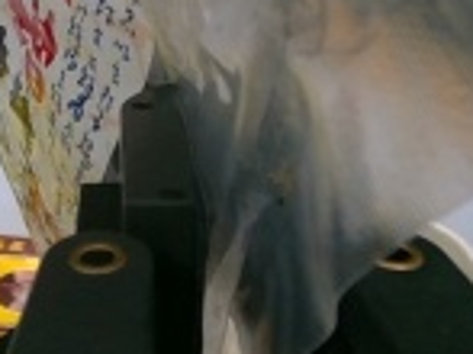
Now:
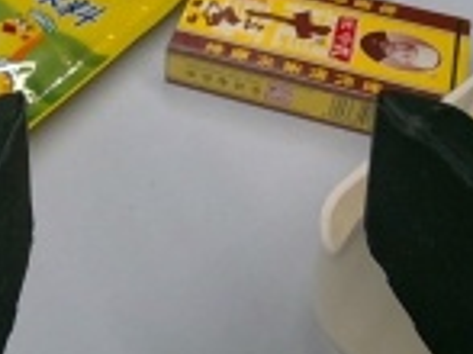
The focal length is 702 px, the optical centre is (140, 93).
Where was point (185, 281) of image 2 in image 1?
out of view
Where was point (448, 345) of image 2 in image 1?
on the gripper
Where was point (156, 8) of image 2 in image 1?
out of view
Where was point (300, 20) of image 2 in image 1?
out of view
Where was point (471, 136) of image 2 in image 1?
on the gripper
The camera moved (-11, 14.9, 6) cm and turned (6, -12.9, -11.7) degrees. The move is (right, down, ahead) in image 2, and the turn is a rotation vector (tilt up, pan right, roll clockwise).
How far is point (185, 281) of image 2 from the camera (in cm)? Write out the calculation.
Match in image 1: out of view, so can't triangulate
Depth by eye ~ 25.3 cm
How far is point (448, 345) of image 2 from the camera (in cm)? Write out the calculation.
Match in image 1: it moves with the camera, so can't triangulate
Depth by eye ~ 7.9 cm
